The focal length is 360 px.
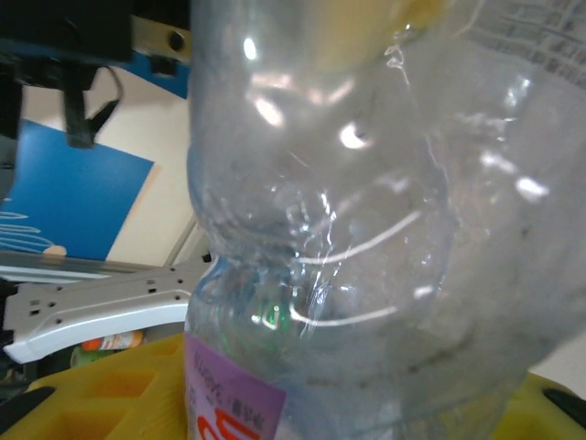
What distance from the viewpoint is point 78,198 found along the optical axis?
1.956ft

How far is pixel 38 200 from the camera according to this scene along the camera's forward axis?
56.5cm

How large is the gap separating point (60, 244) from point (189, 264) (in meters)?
0.369

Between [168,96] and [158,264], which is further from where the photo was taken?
[158,264]

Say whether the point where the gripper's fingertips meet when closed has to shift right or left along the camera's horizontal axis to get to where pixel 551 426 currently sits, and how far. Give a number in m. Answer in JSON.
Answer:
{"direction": "right", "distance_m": 0.039}

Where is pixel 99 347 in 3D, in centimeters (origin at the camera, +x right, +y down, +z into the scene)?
(-36.4, 24.2, 67.7)

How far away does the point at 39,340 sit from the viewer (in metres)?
0.326

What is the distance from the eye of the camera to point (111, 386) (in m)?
0.071

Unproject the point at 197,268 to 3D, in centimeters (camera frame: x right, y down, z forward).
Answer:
(-10.4, 5.3, 40.0)

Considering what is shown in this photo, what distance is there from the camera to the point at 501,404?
0.200 feet

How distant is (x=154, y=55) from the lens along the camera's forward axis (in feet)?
0.370

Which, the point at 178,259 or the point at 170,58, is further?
the point at 178,259

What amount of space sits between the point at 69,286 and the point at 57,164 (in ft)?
0.914

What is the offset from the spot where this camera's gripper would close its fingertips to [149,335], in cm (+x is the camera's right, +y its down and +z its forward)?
(-27.8, 19.3, 60.7)

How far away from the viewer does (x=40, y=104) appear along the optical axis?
19.22 inches

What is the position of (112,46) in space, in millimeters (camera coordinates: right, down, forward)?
(-47, -45, 93)

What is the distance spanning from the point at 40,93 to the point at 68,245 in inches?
10.73

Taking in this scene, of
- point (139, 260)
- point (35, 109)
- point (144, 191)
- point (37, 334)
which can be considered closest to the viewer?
point (37, 334)

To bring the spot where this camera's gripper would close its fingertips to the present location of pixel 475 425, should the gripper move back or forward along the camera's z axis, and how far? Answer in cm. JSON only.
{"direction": "back", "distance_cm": 3.8}

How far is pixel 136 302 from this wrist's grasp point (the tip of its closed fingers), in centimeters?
31.4

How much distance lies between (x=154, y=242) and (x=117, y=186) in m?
0.156

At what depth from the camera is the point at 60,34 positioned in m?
0.086

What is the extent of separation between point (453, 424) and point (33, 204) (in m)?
0.670

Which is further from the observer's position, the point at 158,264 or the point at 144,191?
the point at 158,264

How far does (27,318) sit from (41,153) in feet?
0.990

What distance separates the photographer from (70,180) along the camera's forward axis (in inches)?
22.52

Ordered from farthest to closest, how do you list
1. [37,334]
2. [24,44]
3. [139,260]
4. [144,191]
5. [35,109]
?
[139,260]
[144,191]
[35,109]
[37,334]
[24,44]
